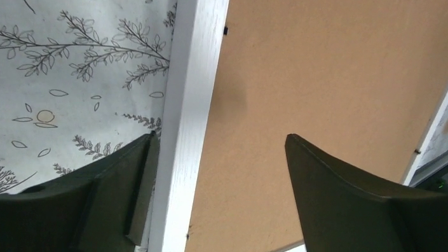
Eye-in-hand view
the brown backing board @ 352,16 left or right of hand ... right
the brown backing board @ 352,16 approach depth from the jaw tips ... 8.8 centimetres
